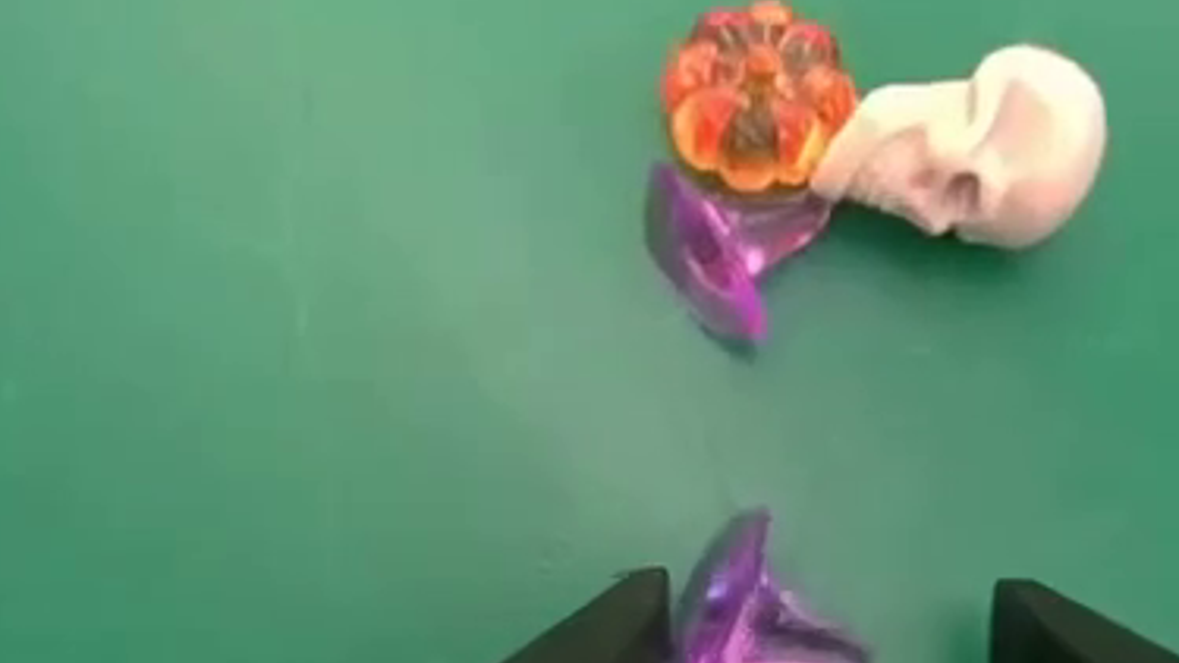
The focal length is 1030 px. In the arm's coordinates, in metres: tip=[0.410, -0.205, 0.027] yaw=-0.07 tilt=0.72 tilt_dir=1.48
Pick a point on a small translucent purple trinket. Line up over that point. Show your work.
Small translucent purple trinket: at (752, 630)
Spot straight below the gripper: (836, 626)
Offset right in the picture ≈ -0.009 m
Offset up in the picture ≈ -0.001 m
Picture right, in the arm's axes = (cos(yaw), sin(yaw)) = (cos(-0.07), sin(-0.07)) = (0.998, -0.070)
Picture up, in the arm's axes = (-sin(yaw), cos(yaw)) = (0.070, 0.998)
Move = offset right · picture right + offset up · picture up = -0.009 · (0.998, -0.070) + (-0.001) · (0.070, 0.998) = (-0.009, 0.000) m
New position = tip + move = (0.410, -0.205) + (-0.009, 0.000) = (0.401, -0.205) m
Length of the move = √((-0.009)² + 0.000²) = 0.009 m
Lined up before moving (within 0.02 m)? 0.009 < 0.02, so yes
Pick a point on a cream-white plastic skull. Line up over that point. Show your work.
Cream-white plastic skull: at (988, 146)
Spot straight below the gripper: (836, 626)
Offset right in the picture ≈ 0.017 m
Offset up in the picture ≈ 0.051 m
Picture right, in the arm's axes = (cos(yaw), sin(yaw)) = (cos(-0.07), sin(-0.07)) = (0.998, -0.070)
Picture up, in the arm's axes = (-sin(yaw), cos(yaw)) = (0.070, 0.998)
Move = offset right · picture right + offset up · picture up = 0.017 · (0.998, -0.070) + 0.051 · (0.070, 0.998) = (0.021, 0.050) m
New position = tip + move = (0.410, -0.205) + (0.021, 0.050) = (0.431, -0.155) m
Length of the move = √(0.021² + 0.050²) = 0.054 m
Lined up before moving (within 0.02 m)? 0.054 ≥ 0.02, so no
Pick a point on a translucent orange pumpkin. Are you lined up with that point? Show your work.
Translucent orange pumpkin: at (759, 86)
Spot straight below the gripper: (836, 626)
Offset right in the picture ≈ -0.009 m
Offset up in the picture ≈ 0.065 m
Picture right, in the arm's axes = (cos(yaw), sin(yaw)) = (cos(-0.07), sin(-0.07)) = (0.998, -0.070)
Picture up, in the arm's axes = (-sin(yaw), cos(yaw)) = (0.070, 0.998)
Move = offset right · picture right + offset up · picture up = -0.009 · (0.998, -0.070) + 0.065 · (0.070, 0.998) = (-0.004, 0.066) m
New position = tip + move = (0.410, -0.205) + (-0.004, 0.066) = (0.406, -0.139) m
Length of the move = √((-0.004)² + 0.066²) = 0.066 m
Lined up (within 0.02 m)? 0.066 ≥ 0.02, so no
